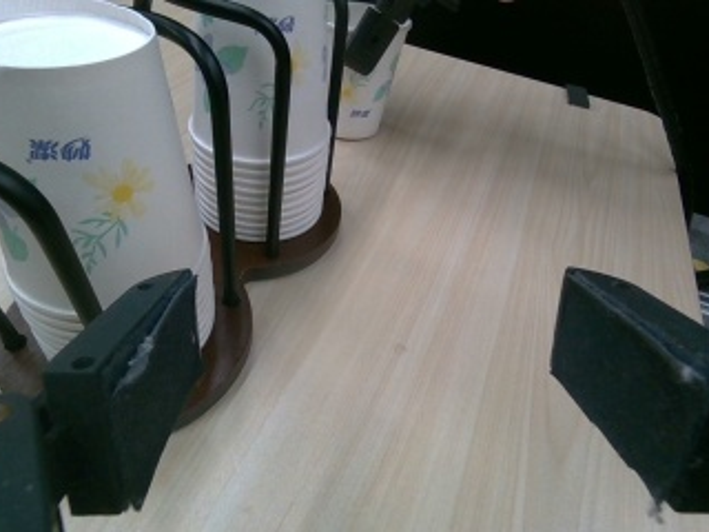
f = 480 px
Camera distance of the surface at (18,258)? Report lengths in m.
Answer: Around 0.143 metres.
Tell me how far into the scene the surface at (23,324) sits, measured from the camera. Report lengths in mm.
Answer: That's 199 millimetres.
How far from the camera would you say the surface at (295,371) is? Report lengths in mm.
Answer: It's about 218 millimetres away.
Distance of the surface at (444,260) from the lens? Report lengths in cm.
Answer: The depth is 28.8 centimetres.
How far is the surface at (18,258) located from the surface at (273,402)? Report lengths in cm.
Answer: Just about 11.1 centimetres.
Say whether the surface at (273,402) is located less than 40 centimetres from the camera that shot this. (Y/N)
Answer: Y.
